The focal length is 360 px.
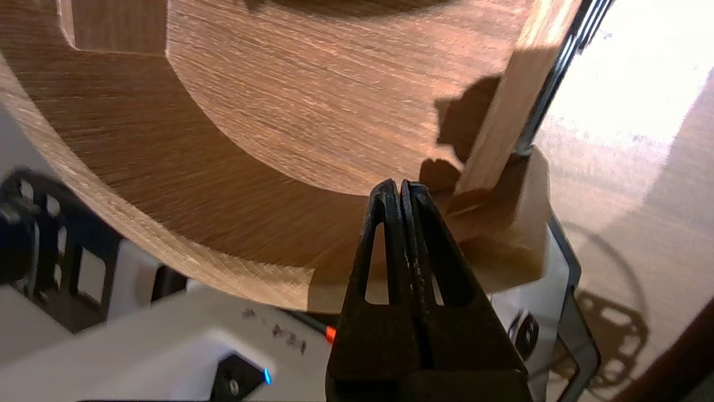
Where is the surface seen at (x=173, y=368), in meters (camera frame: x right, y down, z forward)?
(-0.130, 0.116, 0.247)

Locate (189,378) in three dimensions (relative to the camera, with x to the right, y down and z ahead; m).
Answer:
(-0.132, 0.138, 0.277)

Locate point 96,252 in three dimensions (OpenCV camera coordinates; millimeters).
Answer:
(-271, 52, 364)

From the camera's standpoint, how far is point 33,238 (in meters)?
0.407

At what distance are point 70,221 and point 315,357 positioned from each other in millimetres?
309

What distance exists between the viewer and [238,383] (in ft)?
0.997

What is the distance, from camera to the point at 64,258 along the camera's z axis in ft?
1.283

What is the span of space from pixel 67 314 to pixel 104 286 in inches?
3.78

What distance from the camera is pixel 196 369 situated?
0.277 meters

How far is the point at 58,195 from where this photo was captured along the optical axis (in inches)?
15.04

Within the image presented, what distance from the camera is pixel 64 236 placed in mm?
386

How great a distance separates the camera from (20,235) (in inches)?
16.01

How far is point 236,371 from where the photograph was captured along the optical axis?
29.9cm

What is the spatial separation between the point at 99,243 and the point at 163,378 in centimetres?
19.3

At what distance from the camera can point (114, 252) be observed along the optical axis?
0.351 meters
